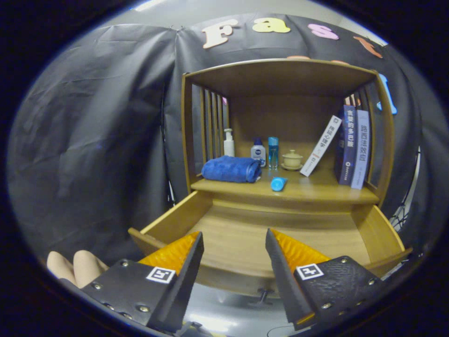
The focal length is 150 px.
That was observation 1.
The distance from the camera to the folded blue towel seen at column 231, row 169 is 44.1 centimetres.
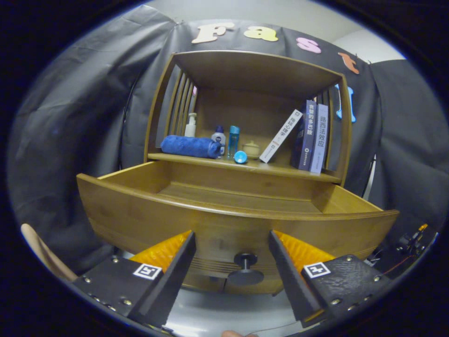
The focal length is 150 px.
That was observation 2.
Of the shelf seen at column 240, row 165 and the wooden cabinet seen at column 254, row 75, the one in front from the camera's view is the shelf.
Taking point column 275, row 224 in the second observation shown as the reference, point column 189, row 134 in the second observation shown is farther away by 47.4 centimetres.
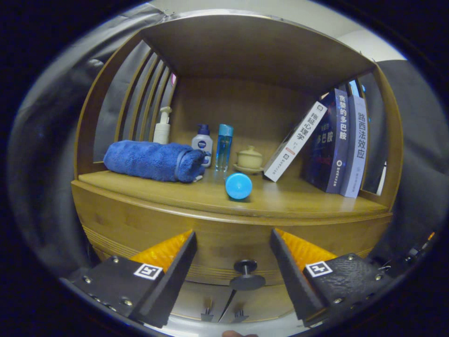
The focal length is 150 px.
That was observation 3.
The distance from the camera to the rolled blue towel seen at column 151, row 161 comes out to 21.1 centimetres.
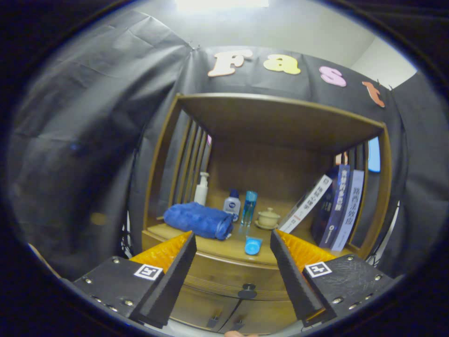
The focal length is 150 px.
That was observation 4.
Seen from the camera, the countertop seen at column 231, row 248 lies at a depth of 30.5 centimetres.
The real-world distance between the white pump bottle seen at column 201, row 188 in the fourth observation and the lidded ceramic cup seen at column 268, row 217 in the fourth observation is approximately 26.6 centimetres.
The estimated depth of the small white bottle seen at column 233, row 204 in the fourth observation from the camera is 53.9 centimetres.
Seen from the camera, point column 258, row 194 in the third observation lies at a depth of 21.3 centimetres.
